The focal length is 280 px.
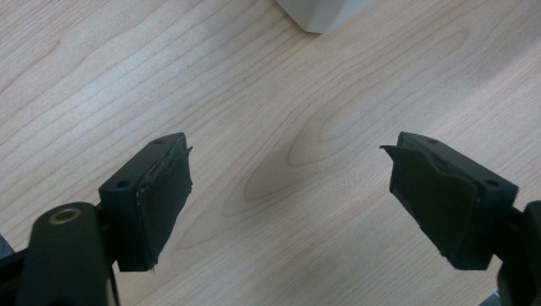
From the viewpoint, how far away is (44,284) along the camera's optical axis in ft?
0.164

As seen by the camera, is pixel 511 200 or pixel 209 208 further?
pixel 209 208

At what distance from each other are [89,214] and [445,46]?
184 millimetres

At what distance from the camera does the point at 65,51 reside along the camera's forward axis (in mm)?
148

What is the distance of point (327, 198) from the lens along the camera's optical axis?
154 mm

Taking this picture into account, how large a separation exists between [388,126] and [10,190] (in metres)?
0.209

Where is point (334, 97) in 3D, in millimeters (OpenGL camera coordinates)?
(36, 31, -153)

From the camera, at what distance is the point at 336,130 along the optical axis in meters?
0.154

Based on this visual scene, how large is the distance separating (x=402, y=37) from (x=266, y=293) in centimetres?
16.2

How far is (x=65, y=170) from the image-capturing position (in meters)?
0.149

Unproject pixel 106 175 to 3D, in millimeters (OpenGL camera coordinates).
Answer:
(-89, -12, -150)

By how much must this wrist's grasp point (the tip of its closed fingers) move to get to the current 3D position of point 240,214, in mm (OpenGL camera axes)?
(-26, -32, -41)

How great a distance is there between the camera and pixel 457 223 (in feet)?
0.237

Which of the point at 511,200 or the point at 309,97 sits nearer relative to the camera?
the point at 511,200

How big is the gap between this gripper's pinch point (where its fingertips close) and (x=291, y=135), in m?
0.043

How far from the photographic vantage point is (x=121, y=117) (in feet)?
0.491

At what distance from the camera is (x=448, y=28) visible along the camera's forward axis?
15.5 centimetres

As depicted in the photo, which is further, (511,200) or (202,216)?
(202,216)

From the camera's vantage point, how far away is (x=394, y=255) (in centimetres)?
15.6

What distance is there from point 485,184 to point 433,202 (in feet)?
0.057

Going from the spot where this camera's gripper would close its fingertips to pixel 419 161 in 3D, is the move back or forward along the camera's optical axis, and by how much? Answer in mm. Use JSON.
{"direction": "back", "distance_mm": 24}

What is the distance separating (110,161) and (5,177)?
0.056 m

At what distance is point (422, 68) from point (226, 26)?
112 millimetres

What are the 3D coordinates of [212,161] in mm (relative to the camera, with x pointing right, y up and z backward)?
(-32, -4, -152)

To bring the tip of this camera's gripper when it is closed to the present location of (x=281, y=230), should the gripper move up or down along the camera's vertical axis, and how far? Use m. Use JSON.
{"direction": "down", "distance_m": 0.041}
